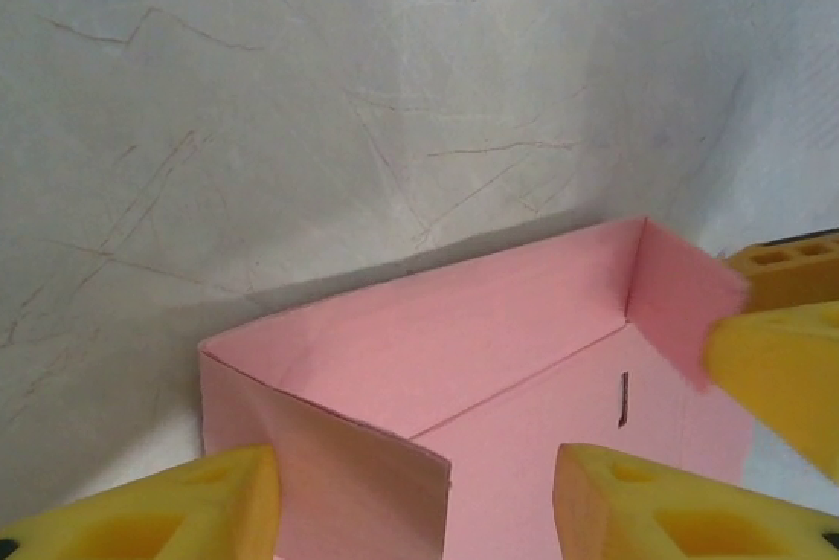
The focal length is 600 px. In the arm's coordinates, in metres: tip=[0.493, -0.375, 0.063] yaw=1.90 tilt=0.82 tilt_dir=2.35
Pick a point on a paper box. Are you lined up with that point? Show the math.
Paper box: at (400, 395)
Spot straight below the gripper: (308, 420)
Error right in the image ≈ 0.024 m
Error up in the image ≈ -0.002 m
Image right, in the arm's axes = (cos(yaw), sin(yaw)) = (cos(1.90), sin(1.90)) = (-0.323, 0.946)
Image up, in the arm's axes = (-sin(yaw), cos(yaw)) = (-0.946, -0.323)
Move = error right × image right + error up × image up = 0.024 × (-0.323, 0.946) + (-0.002) × (-0.946, -0.323) = (-0.006, 0.023) m
New position = tip + move = (0.493, -0.375) + (-0.006, 0.023) = (0.487, -0.352) m
Distance to move = √((-0.006)² + 0.023²) = 0.024 m
Lined up (within 0.02 m)? 0.024 ≥ 0.02, so no
